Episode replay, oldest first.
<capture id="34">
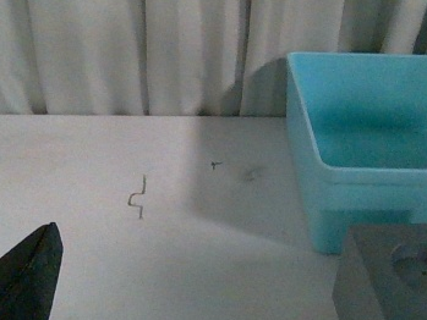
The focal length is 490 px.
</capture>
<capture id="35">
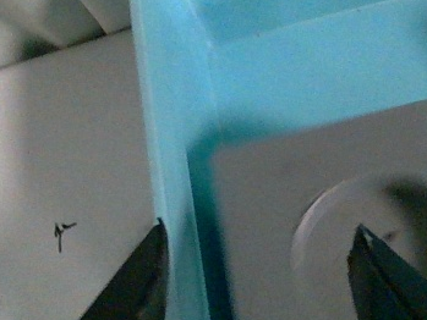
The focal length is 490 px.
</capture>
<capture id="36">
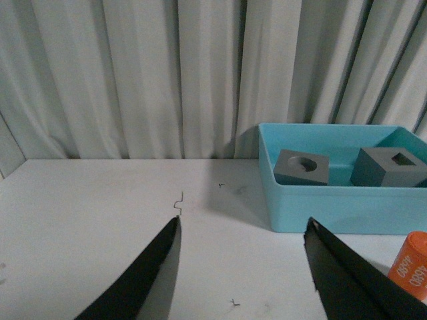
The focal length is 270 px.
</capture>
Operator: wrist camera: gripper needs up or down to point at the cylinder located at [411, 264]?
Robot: Down
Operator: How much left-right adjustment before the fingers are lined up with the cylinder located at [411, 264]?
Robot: Right by 234 mm
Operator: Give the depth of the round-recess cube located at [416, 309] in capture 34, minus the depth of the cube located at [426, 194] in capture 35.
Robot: 156 mm
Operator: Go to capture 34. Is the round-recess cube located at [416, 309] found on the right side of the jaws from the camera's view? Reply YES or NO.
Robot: YES
